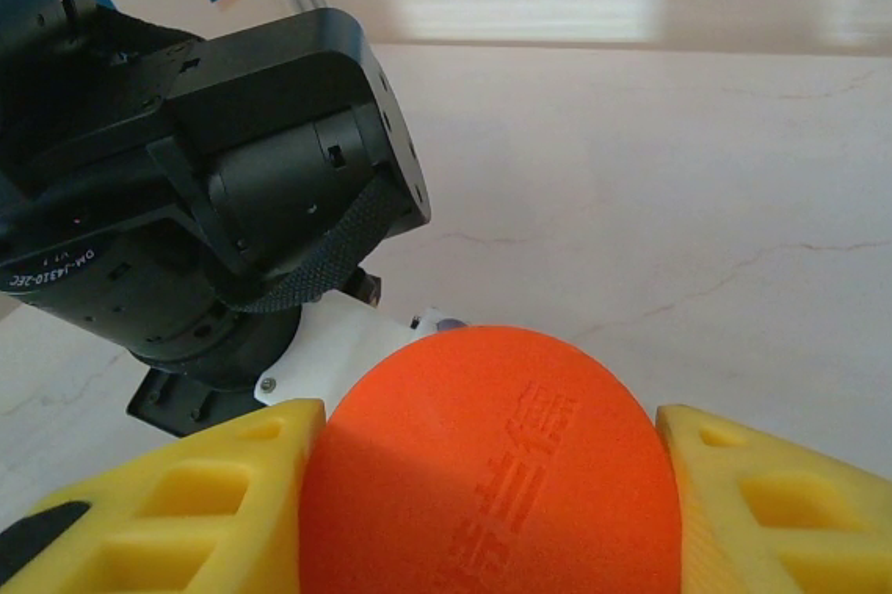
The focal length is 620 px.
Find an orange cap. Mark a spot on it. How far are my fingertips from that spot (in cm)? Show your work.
Where the fingertips would meet: pixel (494, 438), depth ≈ 9.4 cm
Orange cap: pixel (491, 461), depth ≈ 7.9 cm
Forward = object depth - fingertip depth = 7.9 - 9.4 = -1.5 cm
Right of the fingertips ≈ -0.1 cm
Down from the fingertips ≈ -0.2 cm
Distance = √(forward² + right² + down²) = √((-1.5)² + (-0.1)² + (-0.2)²) = 1.5 cm
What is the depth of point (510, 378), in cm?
8.5
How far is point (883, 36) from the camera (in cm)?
50.8
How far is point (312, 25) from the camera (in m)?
0.167
